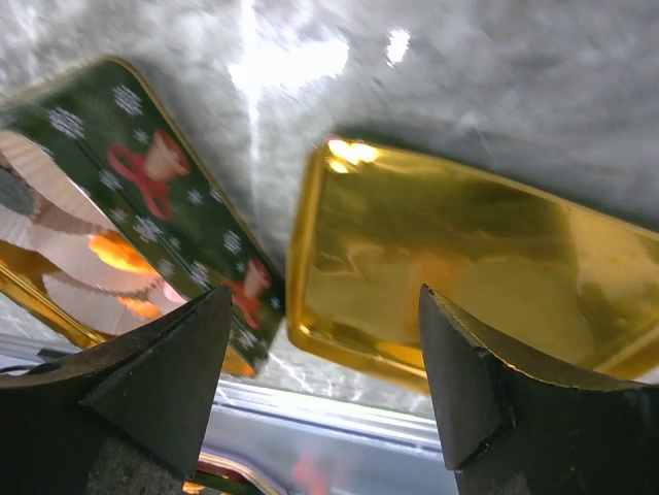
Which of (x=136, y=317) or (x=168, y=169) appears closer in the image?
(x=168, y=169)

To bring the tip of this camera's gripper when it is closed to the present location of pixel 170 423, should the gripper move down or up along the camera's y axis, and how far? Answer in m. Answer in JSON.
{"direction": "down", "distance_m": 0.024}

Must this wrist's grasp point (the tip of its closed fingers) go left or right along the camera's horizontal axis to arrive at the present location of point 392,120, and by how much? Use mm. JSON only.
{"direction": "right", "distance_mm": 26}

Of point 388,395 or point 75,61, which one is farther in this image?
point 388,395

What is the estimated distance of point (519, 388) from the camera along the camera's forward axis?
0.065m

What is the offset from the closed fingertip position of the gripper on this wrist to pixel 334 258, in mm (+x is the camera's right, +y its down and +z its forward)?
(3, -12, 68)

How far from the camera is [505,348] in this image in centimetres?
8.7

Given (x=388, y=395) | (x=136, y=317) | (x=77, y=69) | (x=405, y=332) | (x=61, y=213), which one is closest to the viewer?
(x=77, y=69)

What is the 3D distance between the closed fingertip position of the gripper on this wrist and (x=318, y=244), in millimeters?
66

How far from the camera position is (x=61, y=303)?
0.287 metres

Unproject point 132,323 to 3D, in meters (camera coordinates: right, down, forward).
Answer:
(-0.156, 0.059, 0.306)

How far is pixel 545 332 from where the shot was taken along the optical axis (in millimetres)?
209

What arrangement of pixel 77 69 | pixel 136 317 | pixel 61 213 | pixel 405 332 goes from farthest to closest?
pixel 136 317, pixel 405 332, pixel 61 213, pixel 77 69

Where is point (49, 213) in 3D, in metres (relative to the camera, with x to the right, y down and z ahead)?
(-0.154, -0.017, 0.215)

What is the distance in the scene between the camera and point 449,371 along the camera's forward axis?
0.105m

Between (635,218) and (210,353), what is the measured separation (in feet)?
0.519

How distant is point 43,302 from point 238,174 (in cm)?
19.5

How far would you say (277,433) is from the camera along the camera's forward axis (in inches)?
19.93

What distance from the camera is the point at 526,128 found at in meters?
0.137

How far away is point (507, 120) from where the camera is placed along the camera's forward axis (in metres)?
0.137

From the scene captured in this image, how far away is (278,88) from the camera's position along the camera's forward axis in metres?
0.154

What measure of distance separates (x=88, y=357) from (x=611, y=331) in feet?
0.708

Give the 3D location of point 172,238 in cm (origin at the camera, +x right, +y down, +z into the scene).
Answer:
(-7.3, -0.3, 17.9)

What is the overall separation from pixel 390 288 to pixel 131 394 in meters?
0.160

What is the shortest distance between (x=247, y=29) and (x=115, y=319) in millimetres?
247

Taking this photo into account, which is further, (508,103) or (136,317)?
(136,317)

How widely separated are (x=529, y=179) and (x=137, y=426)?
145 mm
